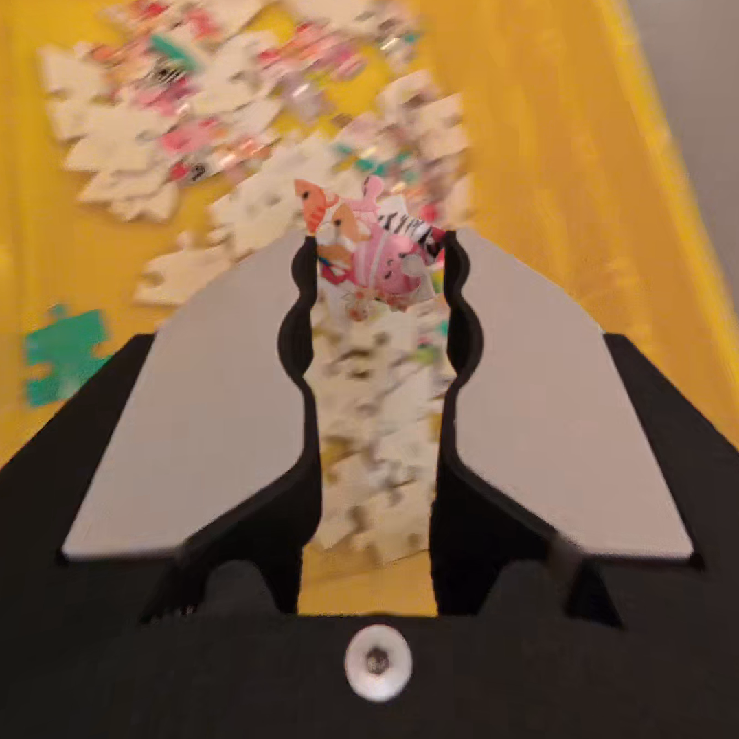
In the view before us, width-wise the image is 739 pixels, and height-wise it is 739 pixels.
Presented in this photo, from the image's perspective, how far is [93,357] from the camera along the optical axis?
0.638ft

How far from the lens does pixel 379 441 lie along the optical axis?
21.8 cm

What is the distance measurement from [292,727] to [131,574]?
0.025 m

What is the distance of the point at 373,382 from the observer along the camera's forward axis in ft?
0.724

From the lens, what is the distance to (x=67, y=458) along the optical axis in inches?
3.00

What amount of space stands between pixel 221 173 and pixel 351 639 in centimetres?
20.0

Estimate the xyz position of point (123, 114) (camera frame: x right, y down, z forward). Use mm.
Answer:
(-95, -99, 201)

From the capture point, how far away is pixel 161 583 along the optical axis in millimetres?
65

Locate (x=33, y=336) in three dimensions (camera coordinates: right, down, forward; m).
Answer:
(-0.112, -0.013, 0.189)

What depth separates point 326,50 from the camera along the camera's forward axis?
23.7 cm

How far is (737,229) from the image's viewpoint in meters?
0.312

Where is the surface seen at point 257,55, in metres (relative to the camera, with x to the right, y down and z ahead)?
(-0.049, -0.139, 0.224)

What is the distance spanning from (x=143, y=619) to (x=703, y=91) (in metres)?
0.408

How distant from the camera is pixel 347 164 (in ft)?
0.767

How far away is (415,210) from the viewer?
234mm
